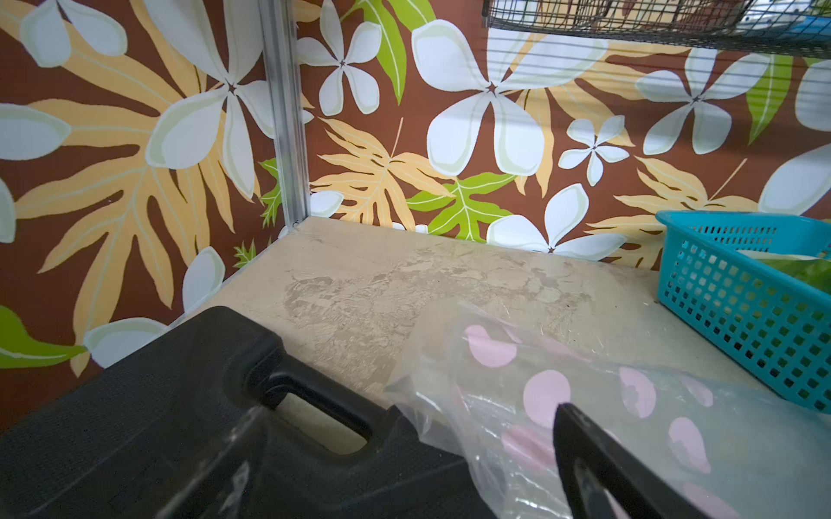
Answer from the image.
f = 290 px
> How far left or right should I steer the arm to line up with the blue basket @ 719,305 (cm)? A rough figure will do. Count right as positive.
+33
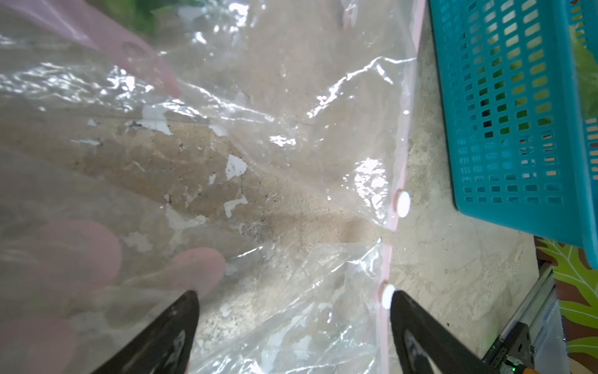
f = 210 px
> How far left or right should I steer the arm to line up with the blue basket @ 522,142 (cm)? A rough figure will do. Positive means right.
+21
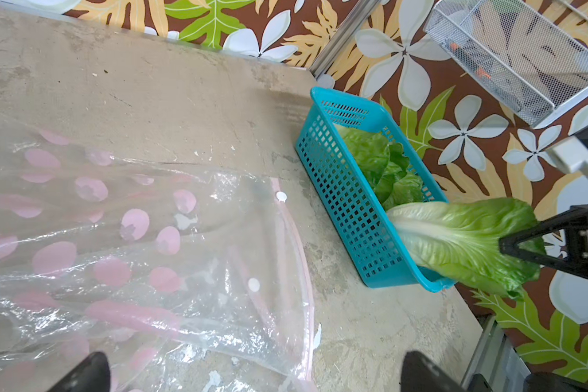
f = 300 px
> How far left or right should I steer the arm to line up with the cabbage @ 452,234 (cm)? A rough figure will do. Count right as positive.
+25
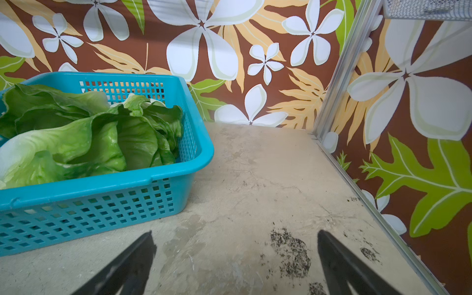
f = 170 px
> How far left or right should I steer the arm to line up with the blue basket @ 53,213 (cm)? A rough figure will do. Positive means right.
-16
